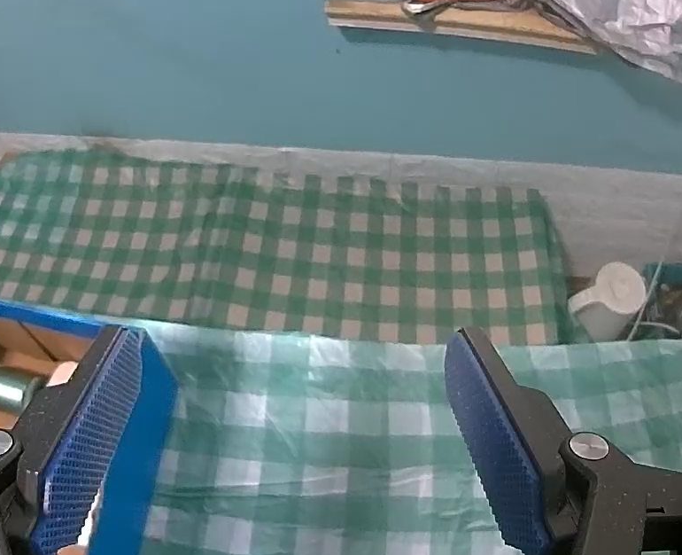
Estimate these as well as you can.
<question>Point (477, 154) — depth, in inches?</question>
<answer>It's roughly 38 inches from the lens.</answer>
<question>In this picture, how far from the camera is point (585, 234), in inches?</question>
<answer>Point (585, 234) sits about 44 inches away.</answer>
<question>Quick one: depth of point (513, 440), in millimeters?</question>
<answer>It's about 88 millimeters away.</answer>
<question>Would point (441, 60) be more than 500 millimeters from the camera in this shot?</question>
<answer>Yes</answer>
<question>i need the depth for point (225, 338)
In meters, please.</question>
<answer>Its depth is about 0.49 meters.</answer>
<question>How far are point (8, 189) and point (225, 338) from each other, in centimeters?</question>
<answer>Just about 83 centimeters.</answer>
